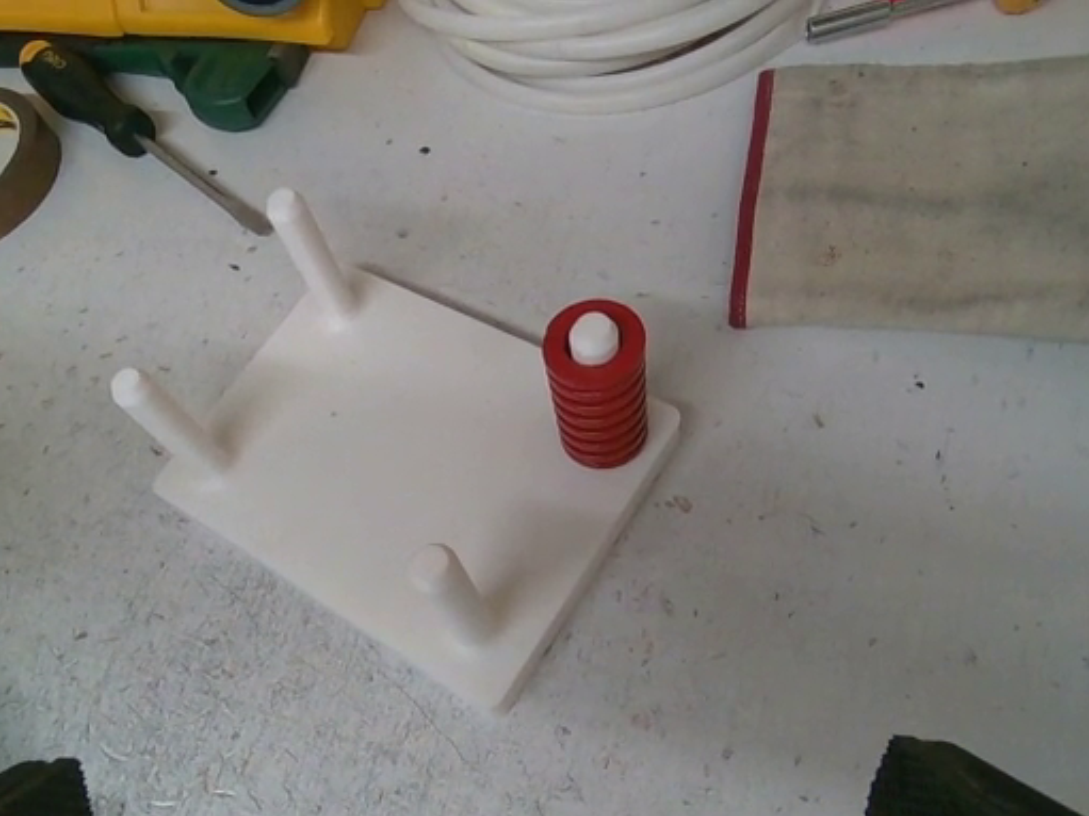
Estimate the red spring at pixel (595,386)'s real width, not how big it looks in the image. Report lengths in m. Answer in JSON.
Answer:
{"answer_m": 0.028}
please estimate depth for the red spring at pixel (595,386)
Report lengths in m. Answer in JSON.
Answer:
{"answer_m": 0.235}
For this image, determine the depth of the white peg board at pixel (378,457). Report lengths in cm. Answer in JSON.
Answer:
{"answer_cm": 29.7}
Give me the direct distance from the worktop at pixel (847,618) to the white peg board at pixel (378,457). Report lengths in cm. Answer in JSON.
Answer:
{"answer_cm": 16.4}
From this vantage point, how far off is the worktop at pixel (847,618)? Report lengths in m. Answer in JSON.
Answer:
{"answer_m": 0.255}
